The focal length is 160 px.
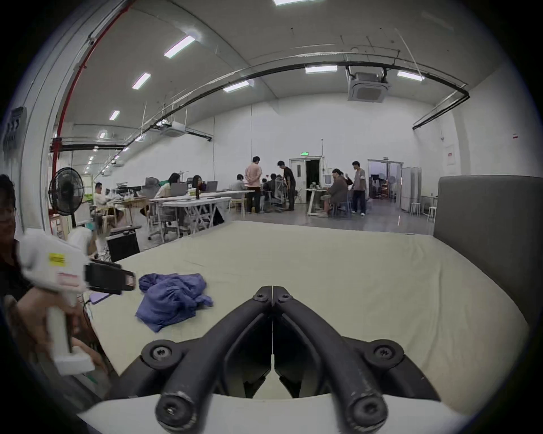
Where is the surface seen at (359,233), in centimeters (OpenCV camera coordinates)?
(70.0, 13.2, 115.3)

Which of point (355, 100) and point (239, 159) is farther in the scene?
point (239, 159)

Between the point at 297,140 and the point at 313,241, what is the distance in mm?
6850

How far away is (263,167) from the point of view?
7557mm

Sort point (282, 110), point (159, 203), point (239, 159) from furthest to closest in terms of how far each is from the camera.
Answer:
1. point (239, 159)
2. point (282, 110)
3. point (159, 203)

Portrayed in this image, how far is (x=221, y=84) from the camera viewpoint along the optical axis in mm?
4829

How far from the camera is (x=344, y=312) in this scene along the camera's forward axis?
390mm

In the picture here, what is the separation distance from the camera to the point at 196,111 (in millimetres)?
6957

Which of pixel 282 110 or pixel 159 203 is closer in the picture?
pixel 159 203

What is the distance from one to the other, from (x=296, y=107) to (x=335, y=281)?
8.002 meters

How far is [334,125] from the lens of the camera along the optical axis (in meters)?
6.014

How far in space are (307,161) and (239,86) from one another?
4422 millimetres

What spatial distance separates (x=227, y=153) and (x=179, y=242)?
26.688 ft

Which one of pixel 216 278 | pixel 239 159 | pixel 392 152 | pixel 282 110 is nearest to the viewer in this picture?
pixel 216 278

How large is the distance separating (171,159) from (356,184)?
1116.5 cm

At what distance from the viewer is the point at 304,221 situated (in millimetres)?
3843

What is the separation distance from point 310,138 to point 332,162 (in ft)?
4.745

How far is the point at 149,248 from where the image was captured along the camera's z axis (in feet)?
6.677

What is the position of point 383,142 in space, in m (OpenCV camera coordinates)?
(4.882, -3.247, 5.383)

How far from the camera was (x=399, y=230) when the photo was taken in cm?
295.1

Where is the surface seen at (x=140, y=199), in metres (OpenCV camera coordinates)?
(-3.006, -0.417, 2.869)

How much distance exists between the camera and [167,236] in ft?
8.556

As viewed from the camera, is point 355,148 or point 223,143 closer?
point 355,148
